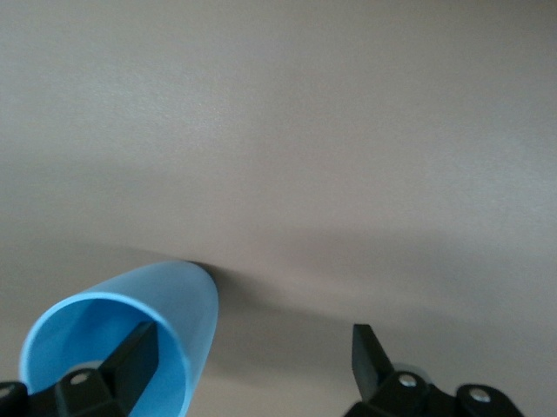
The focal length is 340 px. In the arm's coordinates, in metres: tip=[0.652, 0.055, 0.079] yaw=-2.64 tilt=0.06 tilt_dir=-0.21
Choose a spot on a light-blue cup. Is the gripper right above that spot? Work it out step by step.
Light-blue cup: at (83, 327)
Where the gripper would land: (270, 281)
Gap right in the image: about -0.098 m
Gap up in the image: about -0.006 m
Image right, in the arm's axes = (cos(yaw), sin(yaw)) = (cos(-2.64), sin(-2.64)) = (-0.877, -0.481)
Image up, in the arm's axes = (-sin(yaw), cos(yaw)) = (0.481, -0.877)
Move = gap right * image right + gap up * image up = -0.098 * (-0.877, -0.481) + (-0.006) * (0.481, -0.877) = (0.083, 0.052) m
Target = tip + move = (0.652, 0.055) + (0.083, 0.052) = (0.735, 0.107) m
Length of the move = sqrt(0.083^2 + 0.052^2) = 0.098 m
Lined up (within 0.02 m)? 0.098 >= 0.02, so no
